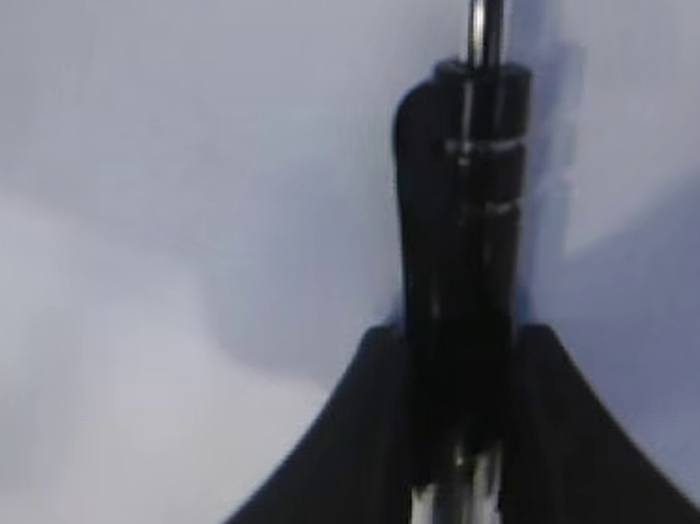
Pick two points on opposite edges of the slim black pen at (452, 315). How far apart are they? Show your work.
True size ≈ 1.3 cm
Endpoints: (406, 312), (514, 319)
Size in the image = √((514 - 406)² + (319 - 312)²) = 108 px
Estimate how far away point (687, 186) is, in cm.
11.6
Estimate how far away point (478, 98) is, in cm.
9.9
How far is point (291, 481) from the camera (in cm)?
8.0
